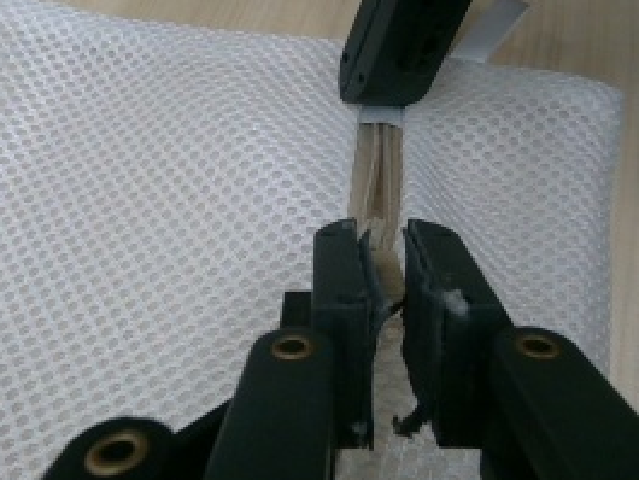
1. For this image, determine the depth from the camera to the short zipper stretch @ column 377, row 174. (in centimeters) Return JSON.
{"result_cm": 15.0}
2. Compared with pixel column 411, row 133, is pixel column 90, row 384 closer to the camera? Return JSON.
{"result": true}
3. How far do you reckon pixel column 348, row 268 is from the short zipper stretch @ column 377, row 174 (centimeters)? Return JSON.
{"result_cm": 7.1}
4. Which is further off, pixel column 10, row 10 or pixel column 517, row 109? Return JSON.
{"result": "pixel column 10, row 10"}
